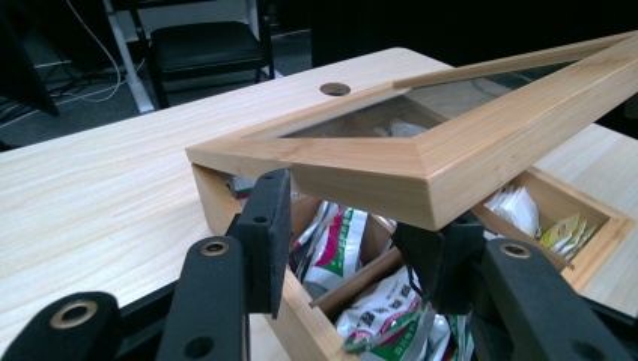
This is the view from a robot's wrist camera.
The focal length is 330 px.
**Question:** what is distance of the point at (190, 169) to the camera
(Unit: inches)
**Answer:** Around 14.3 in

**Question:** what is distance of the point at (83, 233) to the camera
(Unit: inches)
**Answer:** Around 11.4 in

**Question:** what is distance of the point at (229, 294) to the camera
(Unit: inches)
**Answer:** Around 2.3 in

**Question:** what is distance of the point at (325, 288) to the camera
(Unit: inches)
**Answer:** Around 7.4 in

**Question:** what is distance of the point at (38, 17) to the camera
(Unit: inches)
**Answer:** Around 65.6 in

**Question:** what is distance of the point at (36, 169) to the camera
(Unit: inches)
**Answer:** Around 13.9 in

